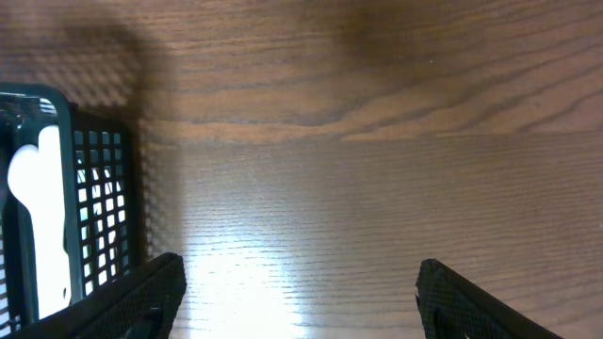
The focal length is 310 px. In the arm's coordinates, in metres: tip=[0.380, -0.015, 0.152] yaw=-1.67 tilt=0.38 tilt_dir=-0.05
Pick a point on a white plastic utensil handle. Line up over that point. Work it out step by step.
White plastic utensil handle: at (34, 168)
Where the gripper would land: (304, 201)
Error right in the picture ≈ -0.223 m
Error up in the picture ≈ 0.027 m
Picture right, in the arm's axes = (cos(yaw), sin(yaw)) = (cos(-1.67), sin(-1.67)) = (-0.099, -0.995)
Picture up, in the arm's axes = (-sin(yaw), cos(yaw)) = (0.995, -0.099)
Move = error right * picture right + error up * picture up = -0.223 * (-0.099, -0.995) + 0.027 * (0.995, -0.099) = (0.049, 0.219) m
New position = tip + move = (0.380, -0.015) + (0.049, 0.219) = (0.429, 0.204) m
Distance to move = sqrt(0.049^2 + 0.219^2) = 0.224 m
Lined up to begin with (within 0.02 m)? 0.224 >= 0.02, so no
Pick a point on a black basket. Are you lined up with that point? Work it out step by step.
Black basket: at (101, 238)
Where the gripper would land: (304, 201)
Error right in the picture ≈ -0.141 m
Error up in the picture ≈ -0.020 m
Picture right, in the arm's axes = (cos(yaw), sin(yaw)) = (cos(-1.67), sin(-1.67)) = (-0.099, -0.995)
Picture up, in the arm's axes = (-sin(yaw), cos(yaw)) = (0.995, -0.099)
Move = error right * picture right + error up * picture up = -0.141 * (-0.099, -0.995) + (-0.020) * (0.995, -0.099) = (-0.006, 0.142) m
New position = tip + move = (0.380, -0.015) + (-0.006, 0.142) = (0.374, 0.127) m
Distance to move = sqrt((-0.006)^2 + 0.142^2) = 0.142 m
Lined up (within 0.02 m)? 0.142 >= 0.02, so no
